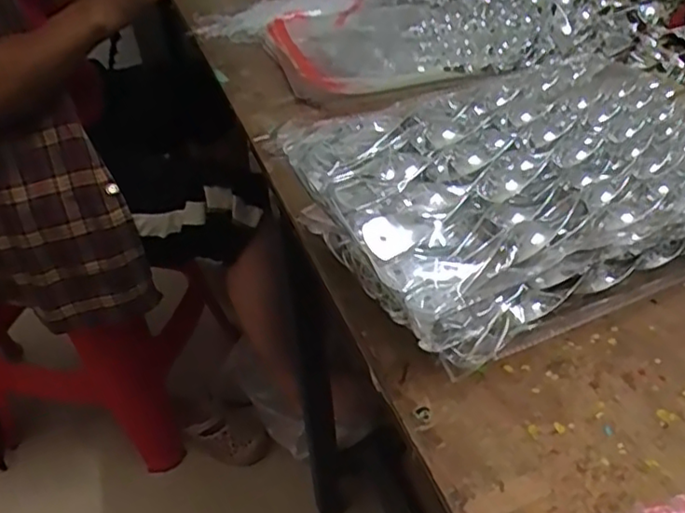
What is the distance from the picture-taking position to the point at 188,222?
33.08 inches

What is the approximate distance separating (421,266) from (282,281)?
0.555 m

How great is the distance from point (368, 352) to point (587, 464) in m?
0.148

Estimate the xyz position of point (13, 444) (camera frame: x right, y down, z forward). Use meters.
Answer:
(-0.625, 0.358, 1.210)

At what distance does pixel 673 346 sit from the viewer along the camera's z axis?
41.3cm

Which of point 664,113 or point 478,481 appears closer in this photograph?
point 478,481

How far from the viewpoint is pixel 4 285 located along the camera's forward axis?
828 millimetres

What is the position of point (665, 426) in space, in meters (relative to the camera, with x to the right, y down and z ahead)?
(0.187, 0.099, 0.365)

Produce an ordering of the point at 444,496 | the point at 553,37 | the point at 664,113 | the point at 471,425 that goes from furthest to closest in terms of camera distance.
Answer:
the point at 553,37 → the point at 664,113 → the point at 471,425 → the point at 444,496

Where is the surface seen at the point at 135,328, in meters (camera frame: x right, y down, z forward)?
(-0.344, 0.120, 1.060)

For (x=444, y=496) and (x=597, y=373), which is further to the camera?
(x=597, y=373)

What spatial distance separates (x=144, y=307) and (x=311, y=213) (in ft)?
1.594

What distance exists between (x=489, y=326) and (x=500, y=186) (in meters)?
0.086

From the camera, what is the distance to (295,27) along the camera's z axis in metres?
0.932

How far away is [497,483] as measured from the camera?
0.342 meters

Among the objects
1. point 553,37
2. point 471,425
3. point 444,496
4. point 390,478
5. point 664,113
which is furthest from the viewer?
point 390,478

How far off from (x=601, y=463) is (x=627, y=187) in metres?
0.173

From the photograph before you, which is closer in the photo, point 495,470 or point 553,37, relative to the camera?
point 495,470

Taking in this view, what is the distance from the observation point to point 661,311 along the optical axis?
437 mm

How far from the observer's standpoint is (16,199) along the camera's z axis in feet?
2.545

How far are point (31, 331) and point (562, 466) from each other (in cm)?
112.7

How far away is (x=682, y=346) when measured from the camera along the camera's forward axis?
1.354 feet

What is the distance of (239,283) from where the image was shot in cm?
95.2
